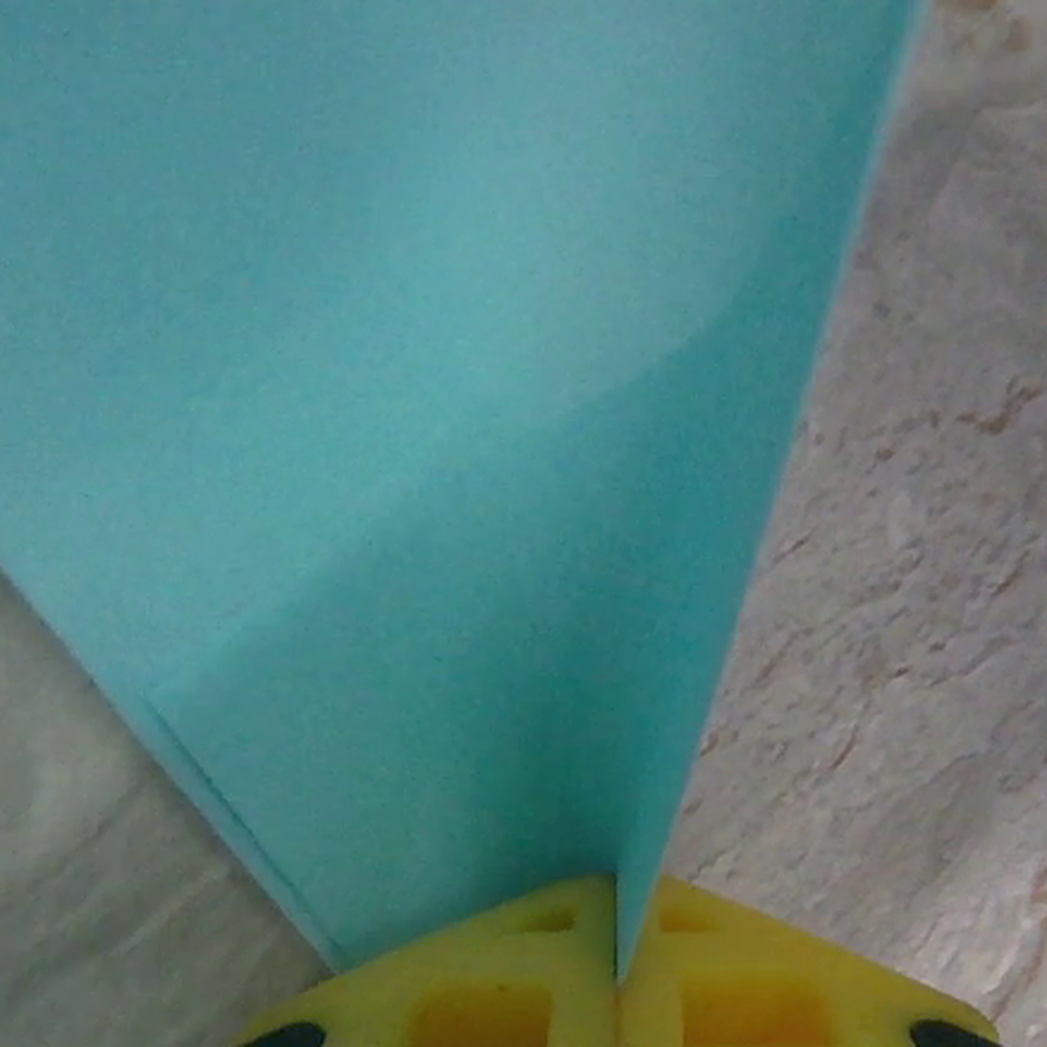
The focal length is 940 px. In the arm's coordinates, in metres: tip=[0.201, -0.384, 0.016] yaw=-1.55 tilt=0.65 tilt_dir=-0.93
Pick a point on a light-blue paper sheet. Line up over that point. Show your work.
Light-blue paper sheet: pixel (350, 347)
Going straight down, the gripper lands at: (600, 920)
Gap right in the picture: about -0.025 m
Gap up in the picture: about 0.055 m
Picture right, in the arm's axes = (cos(yaw), sin(yaw)) = (cos(-1.55), sin(-1.55)) = (0.021, -1.000)
Picture up, in the arm's axes = (-sin(yaw), cos(yaw)) = (1.000, 0.021)
Move = gap right * picture right + gap up * picture up = -0.025 * (0.021, -1.000) + 0.055 * (1.000, 0.021) = (0.054, 0.026) m
Target = tip + move = (0.201, -0.384) + (0.054, 0.026) = (0.255, -0.358) m
Length of the move = sqrt(0.054^2 + 0.026^2) = 0.060 m
Lined up before moving (within 0.02 m)? 0.060 >= 0.02, so no
